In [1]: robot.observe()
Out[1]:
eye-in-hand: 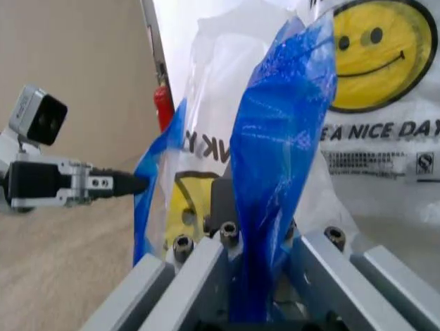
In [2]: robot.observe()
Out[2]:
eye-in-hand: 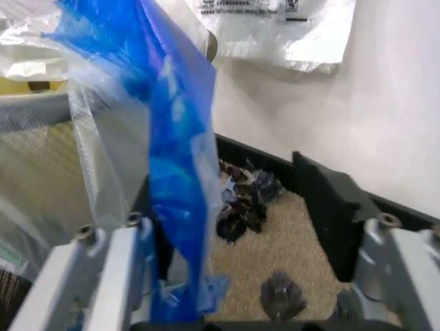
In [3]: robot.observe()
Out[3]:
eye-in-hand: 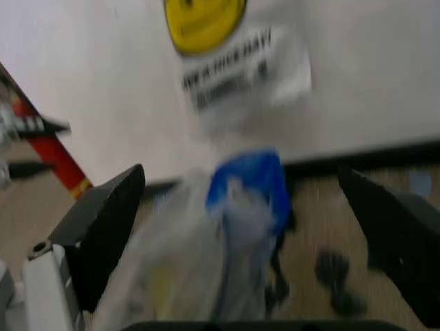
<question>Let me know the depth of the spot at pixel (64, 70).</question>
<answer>about 0.669 metres</answer>
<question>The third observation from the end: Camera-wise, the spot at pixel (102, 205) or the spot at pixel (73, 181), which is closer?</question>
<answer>the spot at pixel (73, 181)</answer>
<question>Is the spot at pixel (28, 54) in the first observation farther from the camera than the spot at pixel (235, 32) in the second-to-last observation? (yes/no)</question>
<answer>yes</answer>
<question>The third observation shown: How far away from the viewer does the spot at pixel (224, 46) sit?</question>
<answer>about 0.431 metres</answer>
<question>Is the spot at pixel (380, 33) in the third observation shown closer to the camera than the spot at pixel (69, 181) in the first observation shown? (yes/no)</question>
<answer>no</answer>
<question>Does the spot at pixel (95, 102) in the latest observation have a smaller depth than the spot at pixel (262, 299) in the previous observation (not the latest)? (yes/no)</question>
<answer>no</answer>
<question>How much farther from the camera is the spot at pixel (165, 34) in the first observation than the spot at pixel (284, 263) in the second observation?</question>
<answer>0.515 metres</answer>
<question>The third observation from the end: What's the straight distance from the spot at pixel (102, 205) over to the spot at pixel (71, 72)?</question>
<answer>about 1.023 metres</answer>
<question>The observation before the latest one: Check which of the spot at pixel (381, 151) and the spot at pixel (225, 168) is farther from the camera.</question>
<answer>the spot at pixel (225, 168)</answer>
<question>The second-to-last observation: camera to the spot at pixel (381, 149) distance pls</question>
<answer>about 0.364 metres</answer>
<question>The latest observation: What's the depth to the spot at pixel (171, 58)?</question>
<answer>about 0.461 metres</answer>
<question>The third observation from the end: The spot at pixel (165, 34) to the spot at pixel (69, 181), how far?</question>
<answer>about 0.777 metres</answer>
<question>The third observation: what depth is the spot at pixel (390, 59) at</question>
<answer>about 0.393 metres</answer>
